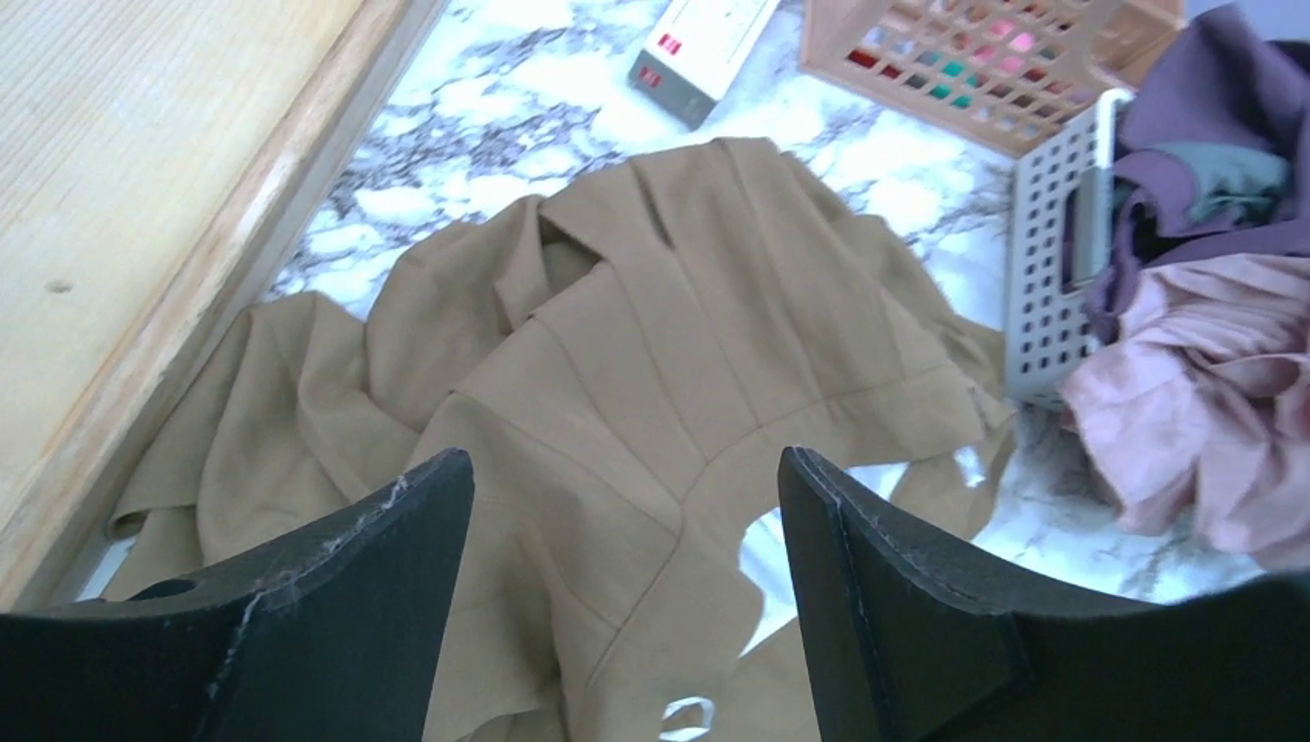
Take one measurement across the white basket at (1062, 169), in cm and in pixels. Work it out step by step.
Physical size ≈ 20.3 cm
Edge pixels: (1036, 404), (1075, 116)
Size in pixels = √((1075 - 1036)² + (404 - 116)²) = 291 px
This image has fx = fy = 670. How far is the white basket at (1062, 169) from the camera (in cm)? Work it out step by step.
Depth = focal length · physical size / size in pixels = 670 · 20.3 / 291 = 46.7 cm
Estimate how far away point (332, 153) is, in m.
0.324
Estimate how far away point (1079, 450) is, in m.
0.480
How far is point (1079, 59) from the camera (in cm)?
42.3
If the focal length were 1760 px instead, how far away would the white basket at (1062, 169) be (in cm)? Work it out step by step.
Depth = focal length · physical size / size in pixels = 1760 · 20.3 / 291 = 122.8 cm
